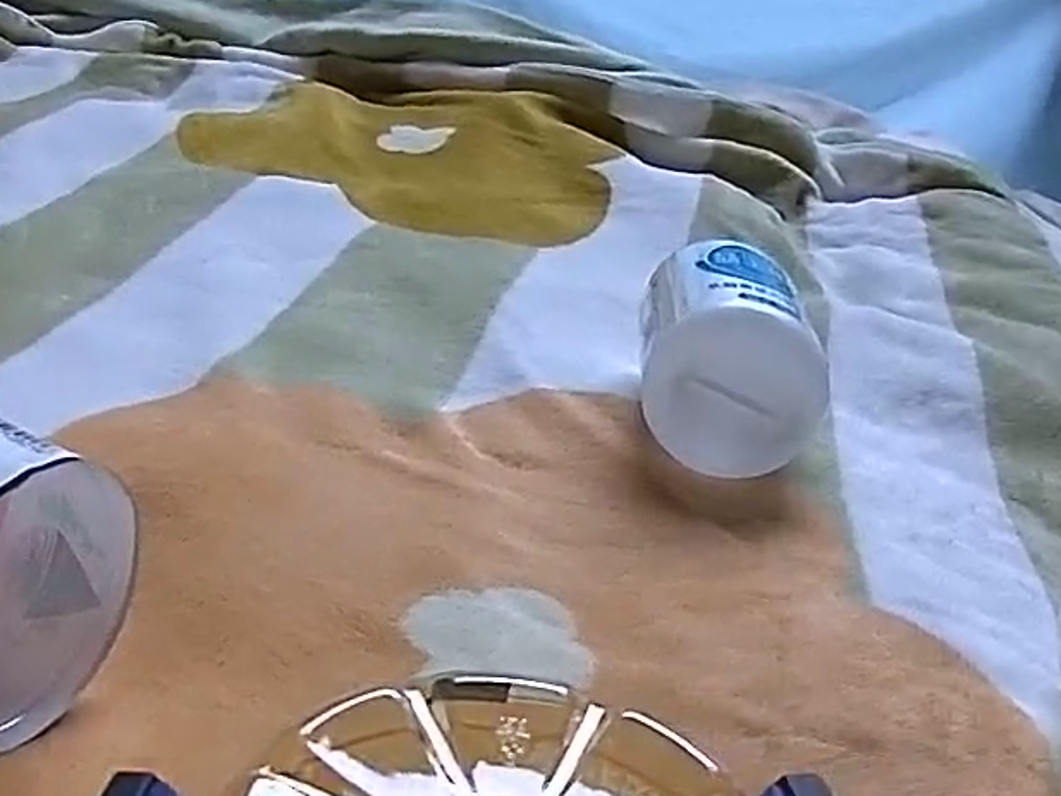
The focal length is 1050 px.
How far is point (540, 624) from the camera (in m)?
0.223
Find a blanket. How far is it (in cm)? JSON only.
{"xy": [282, 317], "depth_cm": 34.0}
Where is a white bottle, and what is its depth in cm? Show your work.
Position in the image: (731, 356)
Opposite edges: (643, 359), (826, 359)
Span in the image = 826 - 643 = 183 px
True span ≈ 5.3 cm
Distance from the camera = focal length · true span / span in the image = 1050 · 5.3 / 183 = 30.4 cm
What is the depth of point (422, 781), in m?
0.095
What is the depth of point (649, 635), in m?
0.222
